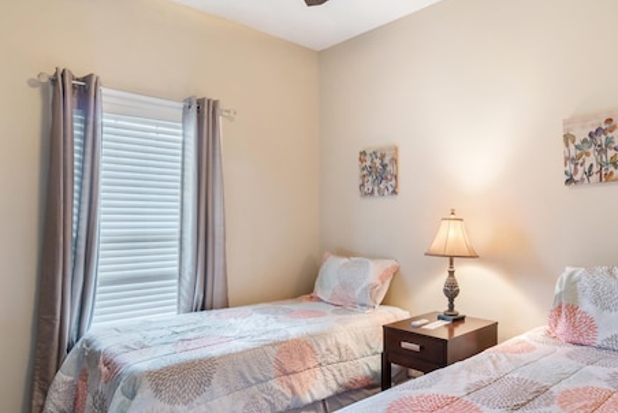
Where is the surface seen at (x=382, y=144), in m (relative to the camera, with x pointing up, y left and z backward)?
(0.45, -0.54, -3.25)

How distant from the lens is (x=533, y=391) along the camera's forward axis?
1403mm

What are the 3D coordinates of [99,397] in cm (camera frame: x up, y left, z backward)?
(-84, 92, -205)

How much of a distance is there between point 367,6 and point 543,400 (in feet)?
8.34

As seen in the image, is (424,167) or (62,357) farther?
(424,167)

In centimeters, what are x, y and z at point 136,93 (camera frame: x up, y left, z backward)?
(68, 104, -288)

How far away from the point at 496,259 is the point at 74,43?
2701mm

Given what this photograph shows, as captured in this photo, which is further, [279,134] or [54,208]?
[279,134]

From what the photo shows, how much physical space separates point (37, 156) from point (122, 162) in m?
0.43

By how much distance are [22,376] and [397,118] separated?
2703 mm

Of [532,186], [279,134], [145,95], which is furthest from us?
[279,134]

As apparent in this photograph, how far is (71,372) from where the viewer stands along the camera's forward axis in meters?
2.38

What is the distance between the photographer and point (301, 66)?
3718 millimetres

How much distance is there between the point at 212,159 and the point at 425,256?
1549 mm

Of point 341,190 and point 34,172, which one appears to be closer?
point 34,172

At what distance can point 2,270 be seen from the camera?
96.8 inches

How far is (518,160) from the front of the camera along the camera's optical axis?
2468mm

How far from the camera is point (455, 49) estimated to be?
9.23 feet

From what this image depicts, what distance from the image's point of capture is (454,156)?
2.80 metres

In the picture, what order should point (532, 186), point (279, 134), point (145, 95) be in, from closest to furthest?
1. point (532, 186)
2. point (145, 95)
3. point (279, 134)

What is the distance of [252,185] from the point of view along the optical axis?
3.38m

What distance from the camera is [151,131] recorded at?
2949 mm

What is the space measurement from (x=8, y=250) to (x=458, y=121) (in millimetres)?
2623
